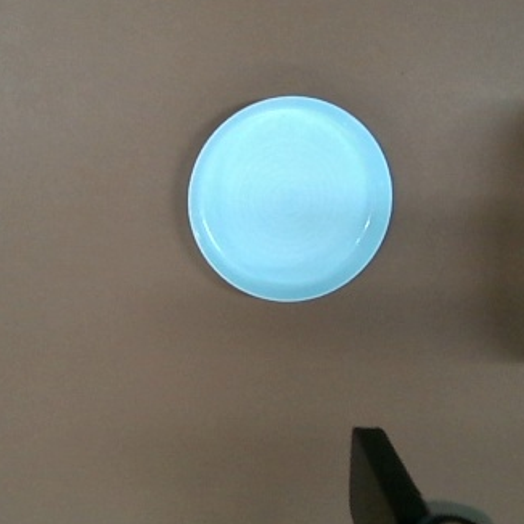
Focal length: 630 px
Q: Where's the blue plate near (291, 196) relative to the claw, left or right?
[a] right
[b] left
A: a
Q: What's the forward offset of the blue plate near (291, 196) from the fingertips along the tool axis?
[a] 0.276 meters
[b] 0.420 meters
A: b
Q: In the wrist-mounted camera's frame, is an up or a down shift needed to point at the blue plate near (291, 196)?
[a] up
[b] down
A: a
